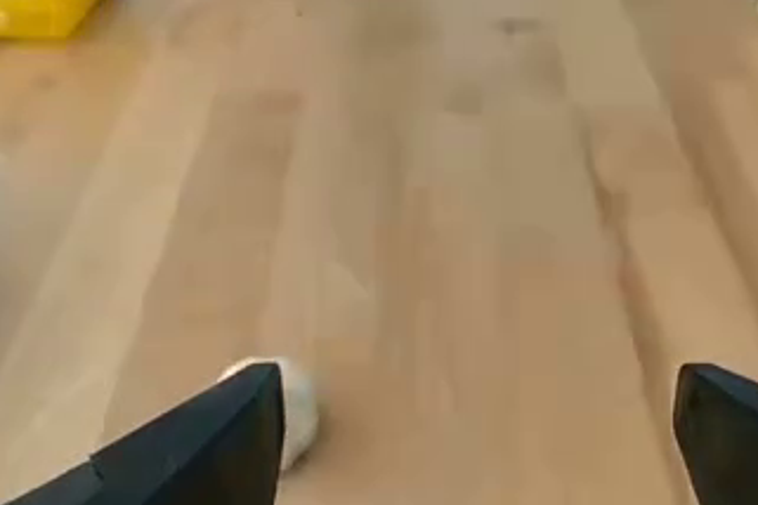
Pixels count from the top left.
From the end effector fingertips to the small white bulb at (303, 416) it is 0.151 m.
